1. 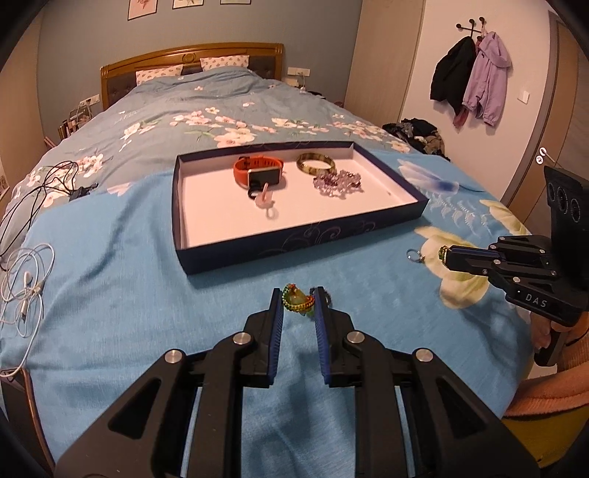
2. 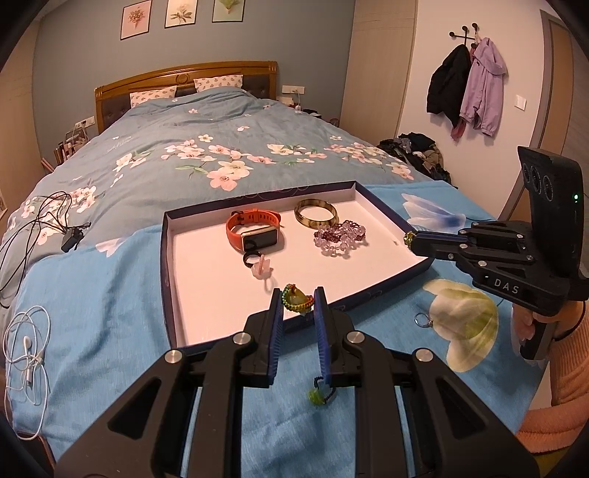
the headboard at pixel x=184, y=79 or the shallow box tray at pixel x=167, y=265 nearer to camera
The shallow box tray.
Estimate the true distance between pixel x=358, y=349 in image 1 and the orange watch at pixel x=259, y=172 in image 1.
23.8 cm.
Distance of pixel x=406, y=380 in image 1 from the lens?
6.2 cm.
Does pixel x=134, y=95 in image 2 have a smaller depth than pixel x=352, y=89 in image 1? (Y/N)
Y.
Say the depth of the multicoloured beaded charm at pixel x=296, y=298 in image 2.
11.8 cm.
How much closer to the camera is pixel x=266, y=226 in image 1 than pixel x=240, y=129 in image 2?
77.6 cm.
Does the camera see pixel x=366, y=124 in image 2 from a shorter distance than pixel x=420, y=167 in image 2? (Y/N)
N.
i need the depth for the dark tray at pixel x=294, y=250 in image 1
21.4 cm.
